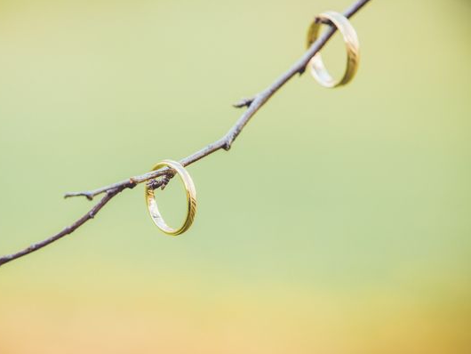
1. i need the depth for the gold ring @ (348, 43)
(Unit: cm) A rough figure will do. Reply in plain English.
Measured from the camera, the gold ring @ (348, 43) is 20 centimeters away.
